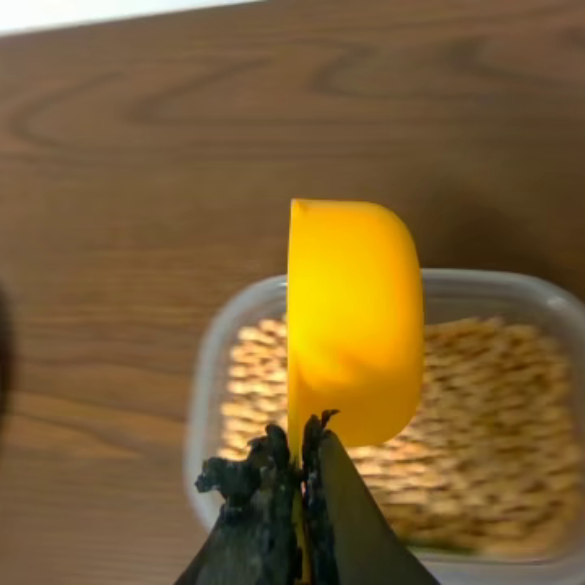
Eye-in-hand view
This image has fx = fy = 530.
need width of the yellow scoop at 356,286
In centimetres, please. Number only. 2.9
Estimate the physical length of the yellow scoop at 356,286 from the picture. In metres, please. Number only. 0.056
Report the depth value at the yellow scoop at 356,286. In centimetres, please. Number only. 11.1
